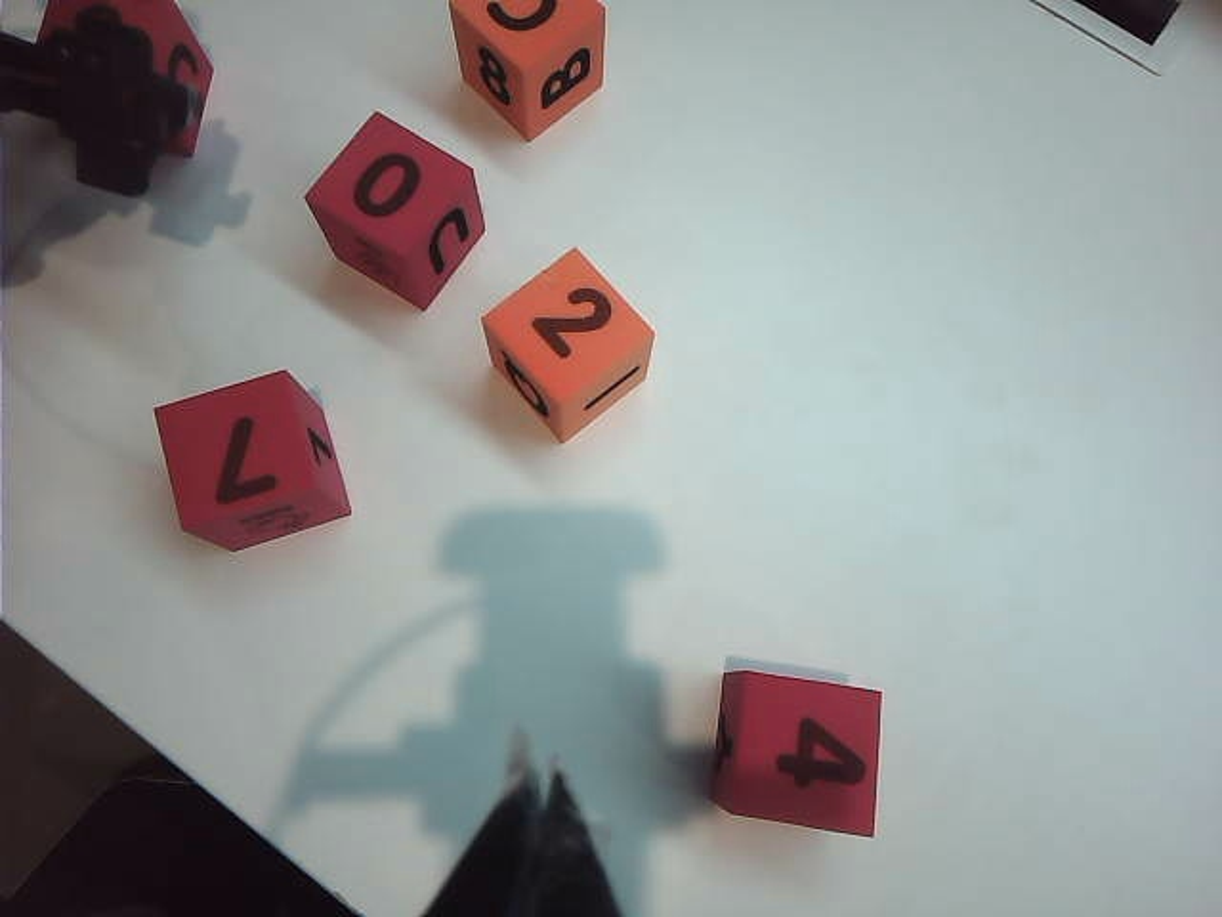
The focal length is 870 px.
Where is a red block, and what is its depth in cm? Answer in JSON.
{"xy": [252, 463], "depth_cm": 32.8}
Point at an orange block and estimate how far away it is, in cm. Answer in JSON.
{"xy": [569, 344], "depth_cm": 34.9}
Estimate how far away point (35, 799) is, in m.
1.036
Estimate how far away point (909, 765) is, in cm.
35.9
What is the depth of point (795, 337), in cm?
41.0
